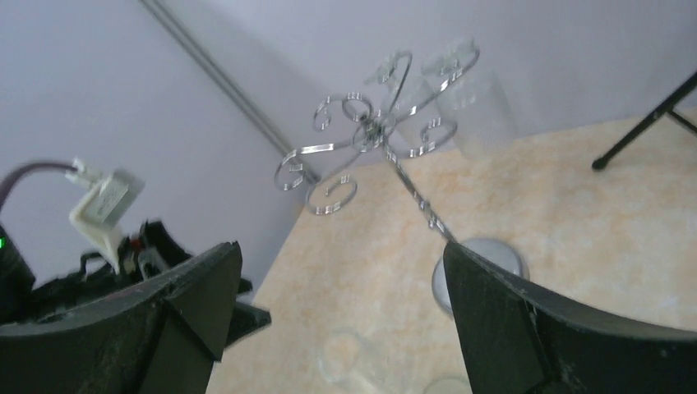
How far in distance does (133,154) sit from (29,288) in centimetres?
57.9

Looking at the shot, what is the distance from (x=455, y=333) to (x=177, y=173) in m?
0.674

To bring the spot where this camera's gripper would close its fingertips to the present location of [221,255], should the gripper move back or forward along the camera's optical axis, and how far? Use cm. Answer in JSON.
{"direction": "back", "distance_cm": 2.3}

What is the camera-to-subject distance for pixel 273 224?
1002 millimetres

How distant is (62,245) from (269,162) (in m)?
0.504

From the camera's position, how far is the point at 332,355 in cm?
62.5

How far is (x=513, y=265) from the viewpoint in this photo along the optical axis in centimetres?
52.1

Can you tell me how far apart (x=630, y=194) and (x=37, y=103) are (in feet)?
3.262

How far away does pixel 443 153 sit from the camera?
815 mm

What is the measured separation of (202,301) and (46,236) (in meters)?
0.725

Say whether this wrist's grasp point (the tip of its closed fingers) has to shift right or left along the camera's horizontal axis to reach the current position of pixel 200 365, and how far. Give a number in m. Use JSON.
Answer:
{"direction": "left", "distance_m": 0.041}

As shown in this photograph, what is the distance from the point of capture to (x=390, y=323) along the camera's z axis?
599mm

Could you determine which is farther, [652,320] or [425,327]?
[425,327]

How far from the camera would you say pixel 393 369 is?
0.542 metres

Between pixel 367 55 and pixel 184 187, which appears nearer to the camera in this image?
pixel 367 55

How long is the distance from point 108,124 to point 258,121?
355mm

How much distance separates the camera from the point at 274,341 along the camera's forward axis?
0.726 metres

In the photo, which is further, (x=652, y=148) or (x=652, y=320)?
(x=652, y=148)

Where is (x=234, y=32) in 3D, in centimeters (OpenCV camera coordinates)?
(-25.4, -37.2, 78.5)

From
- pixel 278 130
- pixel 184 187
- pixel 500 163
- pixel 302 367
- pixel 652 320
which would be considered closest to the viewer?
pixel 652 320

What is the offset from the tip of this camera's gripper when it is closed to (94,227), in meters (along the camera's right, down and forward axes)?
(-0.180, 0.000, 0.104)

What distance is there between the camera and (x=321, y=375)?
0.609m

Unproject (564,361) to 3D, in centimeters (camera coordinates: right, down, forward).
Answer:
(4.1, 3.1, 6.7)

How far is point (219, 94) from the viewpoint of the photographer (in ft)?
2.956

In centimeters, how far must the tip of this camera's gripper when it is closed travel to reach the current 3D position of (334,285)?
60.8

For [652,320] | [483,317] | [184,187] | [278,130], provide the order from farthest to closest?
1. [278,130]
2. [184,187]
3. [652,320]
4. [483,317]

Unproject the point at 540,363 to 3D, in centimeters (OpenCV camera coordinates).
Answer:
(4.1, 3.5, 7.5)
